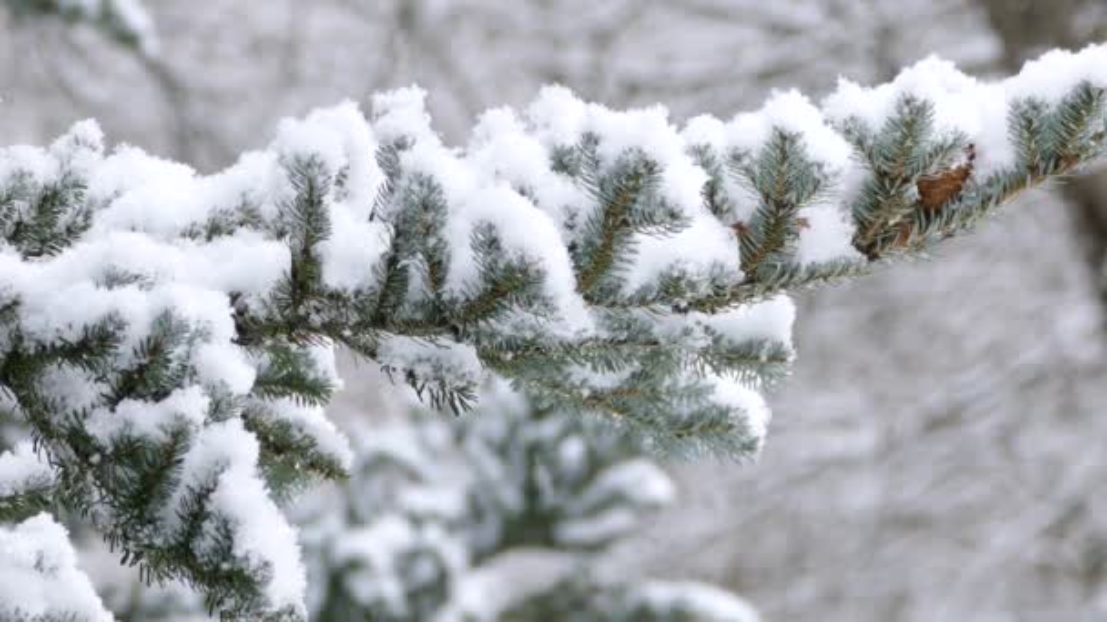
(1) Estimate the camera's range to the point at 62,195. Round it.
Solution: About 109 cm.
(2) Depth reading at the point at 536,259? Round it.
Solution: About 100 cm.
(3) Depth to the clump of snow at pixel 244,510, please. Round it.
Solution: About 96 cm.
(4) distance from camera to the point at 108,437? Round it.
Solution: About 98 cm.
(5) Between the point at 536,259 and the clump of snow at pixel 244,510, what's the distance? Round it.
Solution: About 23 cm.
